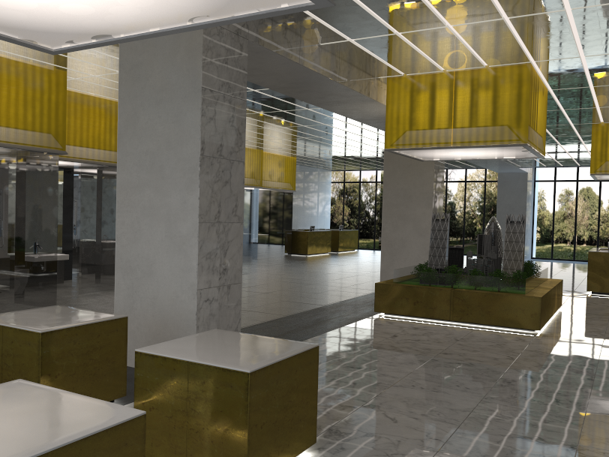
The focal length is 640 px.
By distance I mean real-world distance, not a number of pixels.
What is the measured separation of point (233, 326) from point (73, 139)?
31.5ft

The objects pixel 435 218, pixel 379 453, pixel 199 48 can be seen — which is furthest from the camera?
pixel 435 218

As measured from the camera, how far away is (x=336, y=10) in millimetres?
10936

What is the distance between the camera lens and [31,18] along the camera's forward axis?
513 cm

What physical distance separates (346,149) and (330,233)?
9660mm

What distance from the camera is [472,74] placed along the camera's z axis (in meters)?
15.7

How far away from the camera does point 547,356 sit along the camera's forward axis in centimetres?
1317

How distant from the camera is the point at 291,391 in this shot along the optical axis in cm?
638

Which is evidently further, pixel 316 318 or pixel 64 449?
pixel 316 318

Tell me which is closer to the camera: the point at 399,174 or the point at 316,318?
the point at 316,318

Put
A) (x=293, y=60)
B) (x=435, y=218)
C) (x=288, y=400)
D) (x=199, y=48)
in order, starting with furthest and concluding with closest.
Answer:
(x=435, y=218) > (x=293, y=60) > (x=199, y=48) > (x=288, y=400)

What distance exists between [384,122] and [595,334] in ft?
26.6

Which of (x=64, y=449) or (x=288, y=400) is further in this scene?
(x=288, y=400)

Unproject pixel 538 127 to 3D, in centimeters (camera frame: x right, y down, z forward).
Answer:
(540, -241, 1682)

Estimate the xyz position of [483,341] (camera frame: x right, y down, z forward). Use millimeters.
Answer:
(3568, 2326, 14334)

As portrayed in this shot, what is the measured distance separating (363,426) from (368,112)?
11798 mm

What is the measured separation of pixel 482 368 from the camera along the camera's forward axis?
38.3 ft

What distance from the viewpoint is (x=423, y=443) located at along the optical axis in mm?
7615

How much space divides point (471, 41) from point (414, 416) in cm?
776

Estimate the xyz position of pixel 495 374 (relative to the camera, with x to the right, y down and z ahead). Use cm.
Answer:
(300, 237, 1135)

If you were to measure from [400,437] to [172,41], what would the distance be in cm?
632

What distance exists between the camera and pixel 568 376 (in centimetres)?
1158

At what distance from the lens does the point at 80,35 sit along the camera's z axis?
5.71m
